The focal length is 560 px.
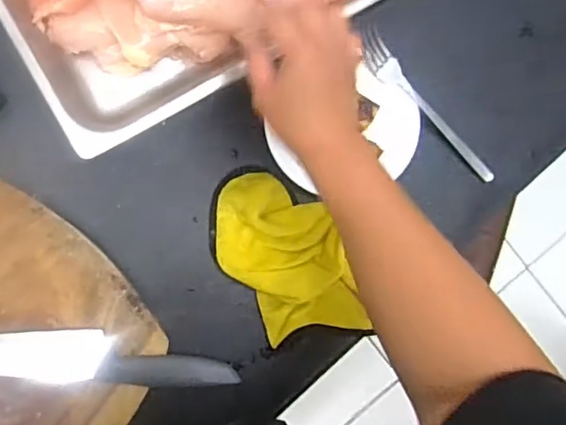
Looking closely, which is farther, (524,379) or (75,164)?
(75,164)

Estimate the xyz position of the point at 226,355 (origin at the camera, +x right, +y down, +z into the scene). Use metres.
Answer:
(-0.060, 0.138, 0.551)

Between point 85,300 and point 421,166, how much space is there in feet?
1.253

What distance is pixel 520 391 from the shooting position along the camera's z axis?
0.354 m

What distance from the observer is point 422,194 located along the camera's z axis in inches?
25.71

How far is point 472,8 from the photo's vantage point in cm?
64.9

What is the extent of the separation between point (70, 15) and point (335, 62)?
24.8 cm

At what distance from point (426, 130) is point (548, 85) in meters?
0.126

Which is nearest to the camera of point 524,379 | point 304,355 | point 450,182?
point 524,379

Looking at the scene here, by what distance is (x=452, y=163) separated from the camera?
637 mm

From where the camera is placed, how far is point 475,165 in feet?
1.992

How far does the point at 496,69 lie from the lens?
2.131 ft

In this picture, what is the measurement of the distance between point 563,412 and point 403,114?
31.5cm

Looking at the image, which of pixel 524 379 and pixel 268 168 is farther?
pixel 268 168

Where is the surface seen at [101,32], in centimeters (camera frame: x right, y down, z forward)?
(-17.2, -16.9, 49.3)

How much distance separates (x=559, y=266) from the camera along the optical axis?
5.000 feet

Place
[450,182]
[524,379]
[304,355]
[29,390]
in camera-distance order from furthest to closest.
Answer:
[450,182], [304,355], [29,390], [524,379]

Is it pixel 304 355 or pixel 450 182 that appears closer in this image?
pixel 304 355

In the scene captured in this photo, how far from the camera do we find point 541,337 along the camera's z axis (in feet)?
4.736

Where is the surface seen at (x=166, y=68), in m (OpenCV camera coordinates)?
(-0.119, -0.144, 0.541)

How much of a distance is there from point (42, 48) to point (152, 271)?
24.1 cm

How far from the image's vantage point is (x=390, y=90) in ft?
1.890

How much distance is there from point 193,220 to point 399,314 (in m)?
0.220
